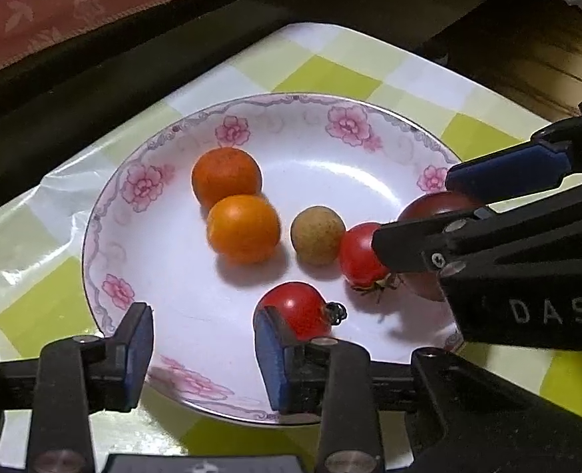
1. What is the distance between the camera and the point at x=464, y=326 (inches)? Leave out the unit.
4.5
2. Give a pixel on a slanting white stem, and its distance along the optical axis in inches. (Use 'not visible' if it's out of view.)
not visible
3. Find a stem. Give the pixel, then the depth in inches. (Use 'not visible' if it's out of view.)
x=335, y=314, 7.4 in
